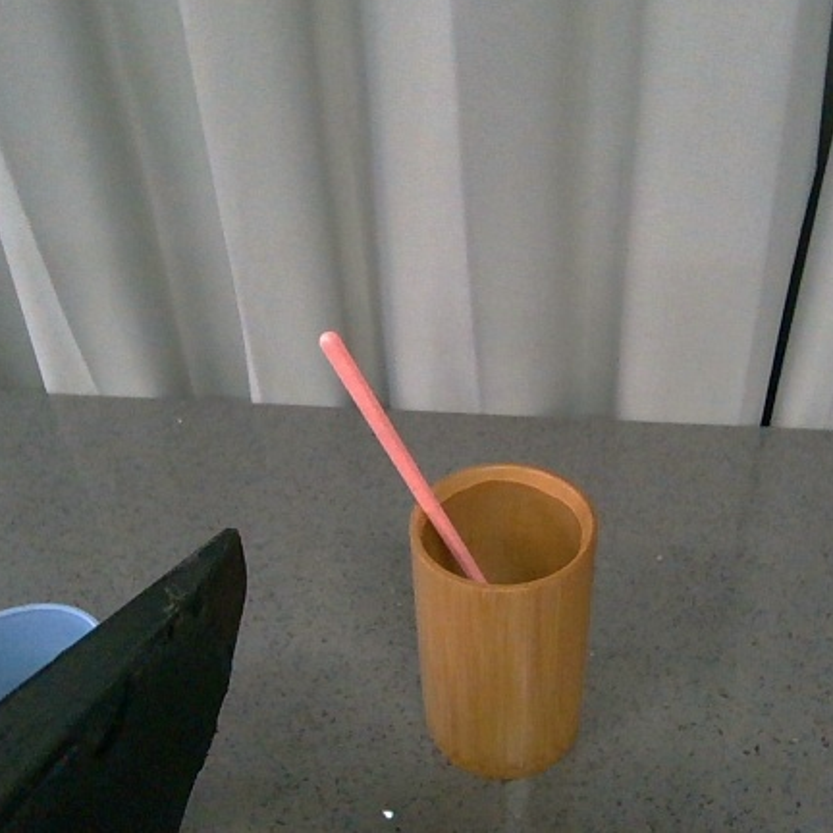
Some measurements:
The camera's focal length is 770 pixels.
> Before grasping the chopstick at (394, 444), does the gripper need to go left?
yes
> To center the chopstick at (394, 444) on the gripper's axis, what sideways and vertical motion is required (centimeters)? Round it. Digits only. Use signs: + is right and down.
-5, 11
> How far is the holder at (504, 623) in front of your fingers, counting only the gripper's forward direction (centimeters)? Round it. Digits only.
14
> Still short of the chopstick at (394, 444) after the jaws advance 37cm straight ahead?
no
